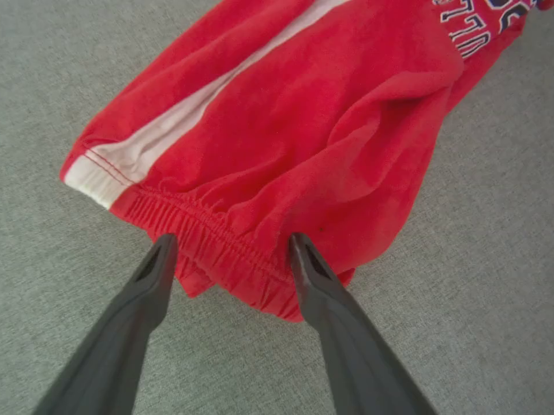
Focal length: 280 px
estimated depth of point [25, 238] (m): 0.138
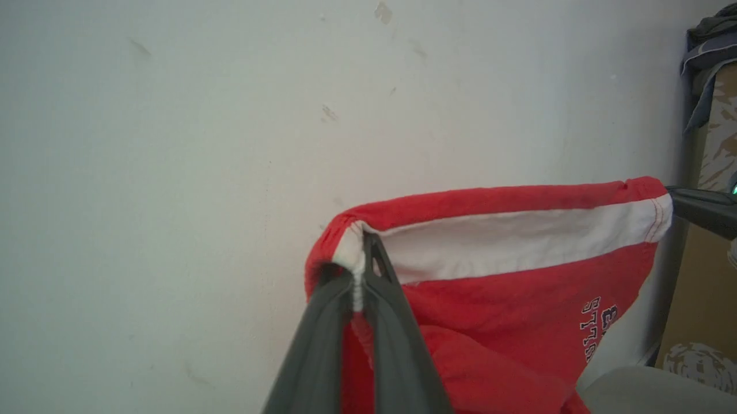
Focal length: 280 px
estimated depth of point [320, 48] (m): 0.216
